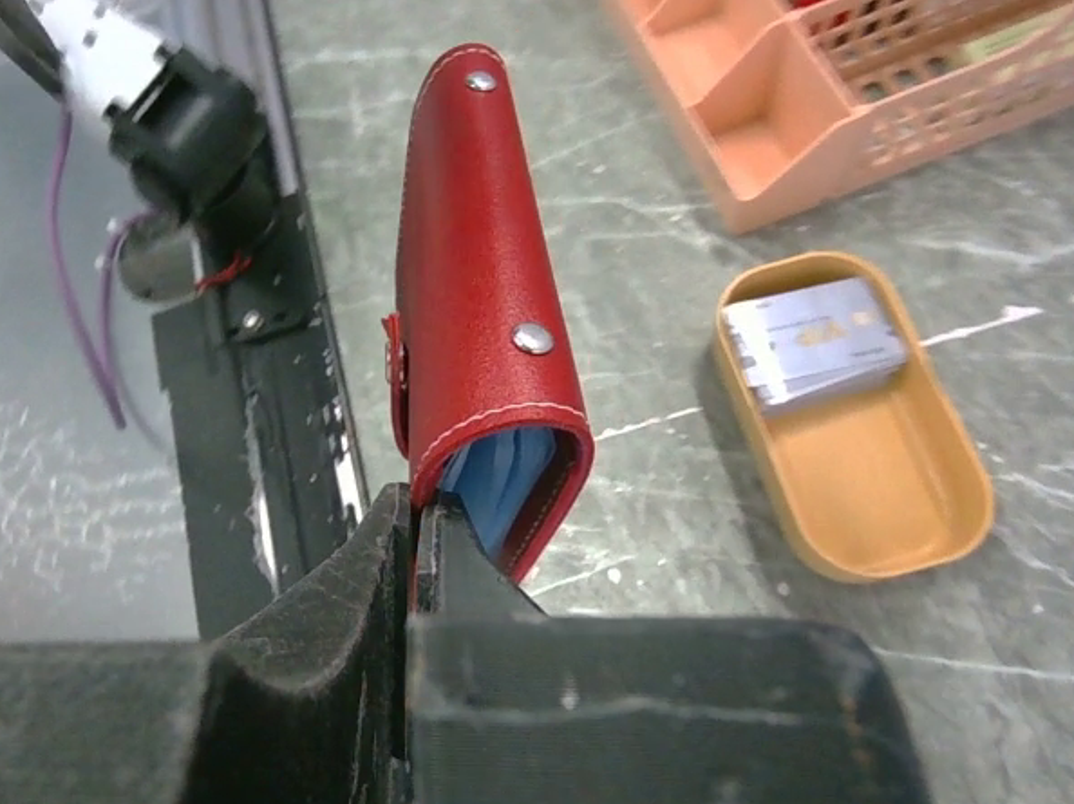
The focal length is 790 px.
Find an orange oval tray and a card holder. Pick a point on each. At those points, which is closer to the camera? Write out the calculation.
Orange oval tray: at (868, 492), depth ≈ 45.3 cm
Card holder: at (474, 280), depth ≈ 13.7 cm
Compare the depths: 13.7 < 45.3
Closer: card holder
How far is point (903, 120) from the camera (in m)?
0.467
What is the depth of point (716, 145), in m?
0.553
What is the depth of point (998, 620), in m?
0.423
